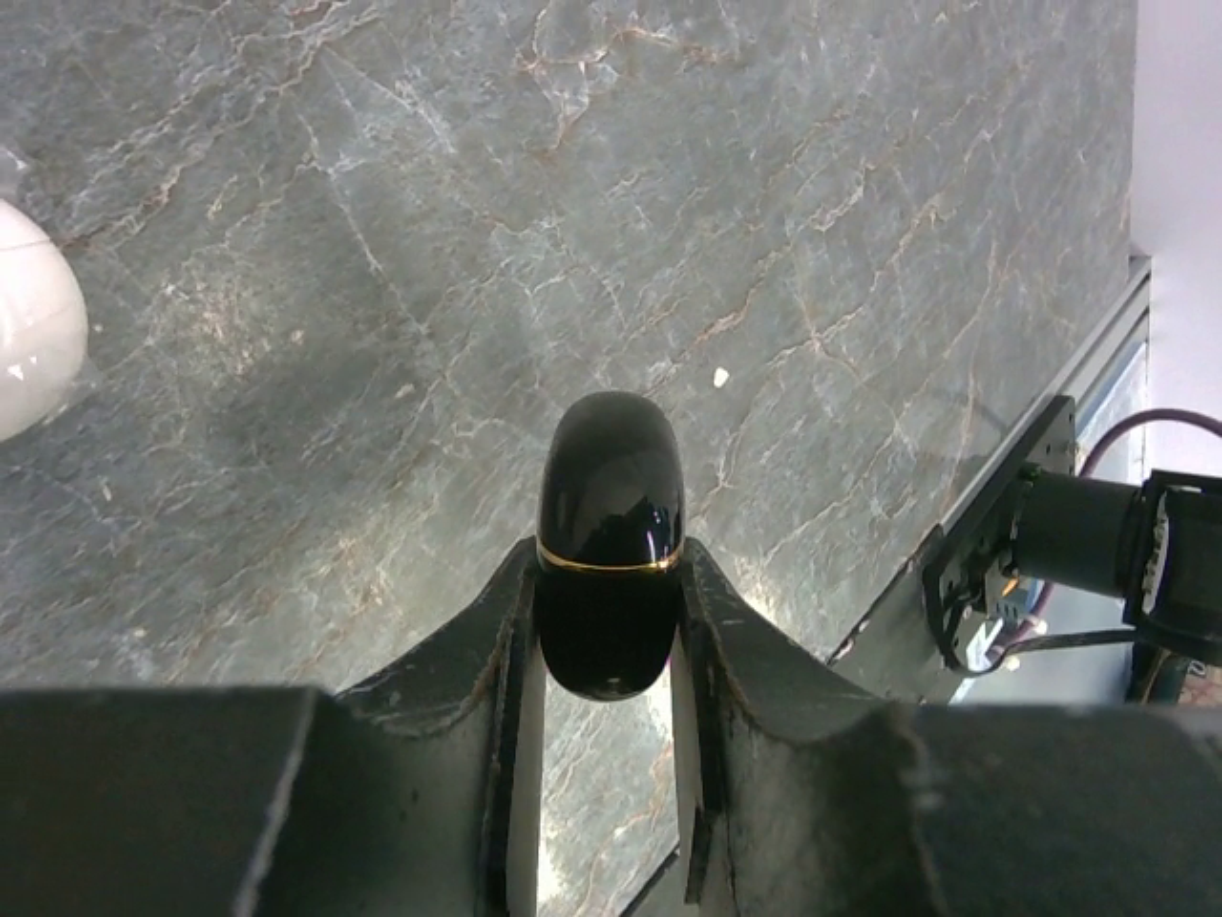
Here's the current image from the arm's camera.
To fit around the black earbud near (608, 535), the fingers should spread 2.2 centimeters.
The camera is separated from the black earbud near (608, 535) by 10.8 centimeters.
Measured along its longest side, the black earbud near (608, 535) is about 5.1 centimeters.
